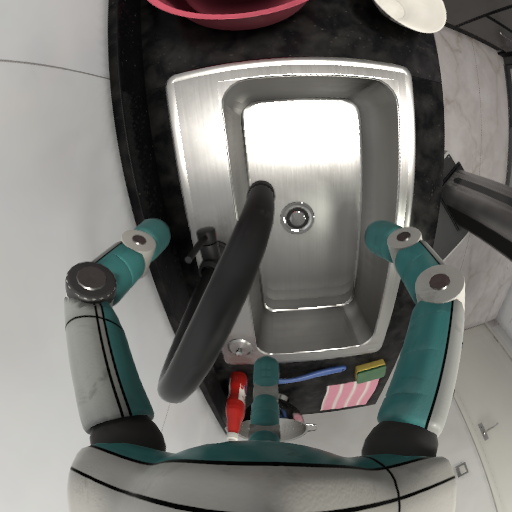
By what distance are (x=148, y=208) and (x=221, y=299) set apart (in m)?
0.322

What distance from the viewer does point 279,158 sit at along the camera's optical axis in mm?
556

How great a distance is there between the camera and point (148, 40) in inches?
11.54

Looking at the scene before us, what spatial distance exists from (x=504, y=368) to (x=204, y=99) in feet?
8.721

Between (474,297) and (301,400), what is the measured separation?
74.52 inches

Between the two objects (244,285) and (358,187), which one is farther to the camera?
(358,187)

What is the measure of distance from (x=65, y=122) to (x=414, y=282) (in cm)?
34.9

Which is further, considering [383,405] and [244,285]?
[244,285]

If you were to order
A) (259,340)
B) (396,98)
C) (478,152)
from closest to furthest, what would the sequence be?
(396,98) < (259,340) < (478,152)

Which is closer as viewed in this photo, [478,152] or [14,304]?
[14,304]

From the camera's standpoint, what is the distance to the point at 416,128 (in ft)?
1.144

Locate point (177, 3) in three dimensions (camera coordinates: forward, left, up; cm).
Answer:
(24.9, 14.2, 45.6)

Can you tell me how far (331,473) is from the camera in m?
0.020

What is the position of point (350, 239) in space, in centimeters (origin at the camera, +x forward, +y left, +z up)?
(64.4, -26.5, 4.6)

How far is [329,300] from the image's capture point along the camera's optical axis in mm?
742

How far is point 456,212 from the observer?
0.855 metres

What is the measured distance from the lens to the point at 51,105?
0.538ft

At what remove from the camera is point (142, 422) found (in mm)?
42

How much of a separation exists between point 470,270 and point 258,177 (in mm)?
1864

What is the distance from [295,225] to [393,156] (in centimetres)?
30.9

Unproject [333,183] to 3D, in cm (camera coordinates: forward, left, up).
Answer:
(57.6, -19.7, 18.4)

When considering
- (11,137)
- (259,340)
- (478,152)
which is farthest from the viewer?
(478,152)

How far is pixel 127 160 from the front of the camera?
1.050 ft
